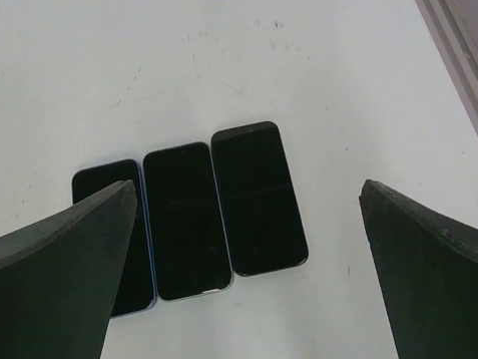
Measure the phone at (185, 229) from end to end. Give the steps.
Physical span ≈ 14.3 cm
Endpoints: (170, 148), (197, 293)
Span in the image = √((197 - 170)² + (293 - 148)²) = 147 px
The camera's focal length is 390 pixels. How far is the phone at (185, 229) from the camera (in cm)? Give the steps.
Distance = focal length · physical span / span in the image = 390 · 14.3 / 147 = 37.9 cm
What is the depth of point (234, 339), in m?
0.335
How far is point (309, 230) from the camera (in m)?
0.367
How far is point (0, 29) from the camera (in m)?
0.492
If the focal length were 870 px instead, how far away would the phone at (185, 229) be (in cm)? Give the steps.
Distance = focal length · physical span / span in the image = 870 · 14.3 / 147 = 84.6 cm
